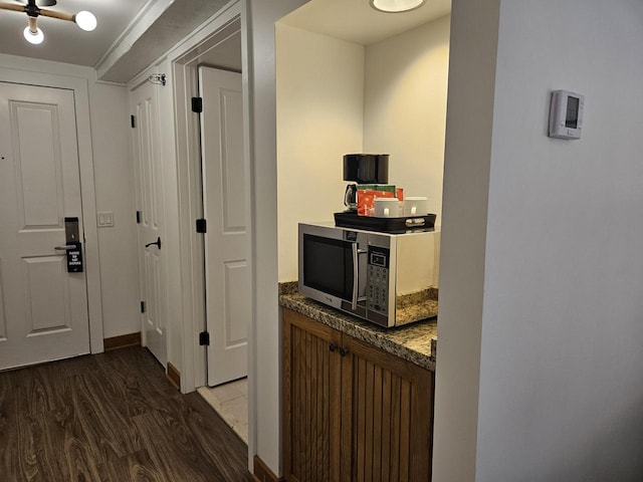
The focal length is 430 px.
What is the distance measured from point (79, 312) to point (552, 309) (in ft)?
11.0

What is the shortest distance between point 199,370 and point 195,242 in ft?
2.81

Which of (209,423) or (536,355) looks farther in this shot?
(209,423)

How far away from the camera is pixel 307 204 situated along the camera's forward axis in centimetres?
177

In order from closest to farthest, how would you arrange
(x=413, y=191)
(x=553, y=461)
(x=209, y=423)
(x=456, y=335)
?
1. (x=456, y=335)
2. (x=553, y=461)
3. (x=413, y=191)
4. (x=209, y=423)

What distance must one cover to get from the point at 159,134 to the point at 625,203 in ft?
8.40

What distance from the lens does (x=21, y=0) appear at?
6.47ft

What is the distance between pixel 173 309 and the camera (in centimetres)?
282

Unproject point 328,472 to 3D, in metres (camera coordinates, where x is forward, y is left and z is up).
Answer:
(1.57, -0.02, -0.85)

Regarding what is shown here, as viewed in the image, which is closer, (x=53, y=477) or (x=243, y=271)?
(x=53, y=477)

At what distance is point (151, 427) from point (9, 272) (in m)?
1.65

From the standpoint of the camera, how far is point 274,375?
1805 mm

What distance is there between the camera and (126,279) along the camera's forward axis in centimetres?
351

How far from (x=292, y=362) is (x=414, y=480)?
66 cm

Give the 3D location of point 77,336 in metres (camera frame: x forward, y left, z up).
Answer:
(3.34, 1.91, -0.75)

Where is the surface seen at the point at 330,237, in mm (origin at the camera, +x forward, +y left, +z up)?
(1477, -30, 12)

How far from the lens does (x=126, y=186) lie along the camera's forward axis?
344 centimetres

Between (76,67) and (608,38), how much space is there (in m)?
3.32

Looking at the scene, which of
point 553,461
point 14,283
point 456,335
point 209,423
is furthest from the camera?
point 14,283

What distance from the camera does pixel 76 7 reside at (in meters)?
2.11

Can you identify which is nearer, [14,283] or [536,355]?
[536,355]

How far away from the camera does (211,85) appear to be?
2566mm

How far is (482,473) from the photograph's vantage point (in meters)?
1.03
